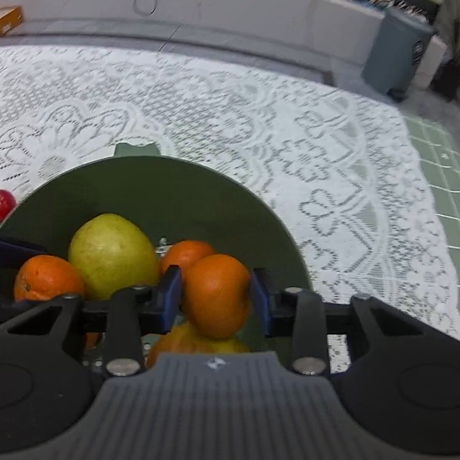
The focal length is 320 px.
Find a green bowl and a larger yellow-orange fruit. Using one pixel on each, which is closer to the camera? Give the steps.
Green bowl: at (175, 200), depth ≈ 22.5 cm
Larger yellow-orange fruit: at (216, 288), depth ≈ 13.5 cm
Depths: 13.5 < 22.5
Closer: larger yellow-orange fruit
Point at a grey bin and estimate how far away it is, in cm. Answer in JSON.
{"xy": [402, 40], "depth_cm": 109.2}
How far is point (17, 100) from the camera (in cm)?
37.2
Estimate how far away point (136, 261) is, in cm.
19.6
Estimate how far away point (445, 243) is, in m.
0.297
